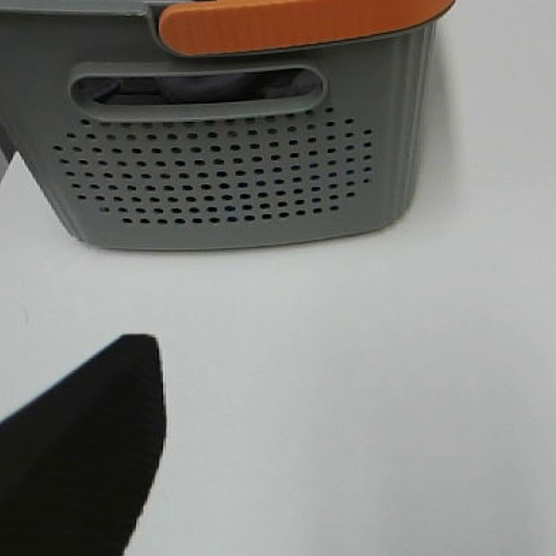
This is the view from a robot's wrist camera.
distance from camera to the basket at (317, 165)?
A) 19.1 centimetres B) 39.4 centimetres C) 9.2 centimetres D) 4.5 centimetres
B) 39.4 centimetres
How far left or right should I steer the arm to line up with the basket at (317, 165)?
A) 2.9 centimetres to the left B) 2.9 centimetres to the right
A) 2.9 centimetres to the left
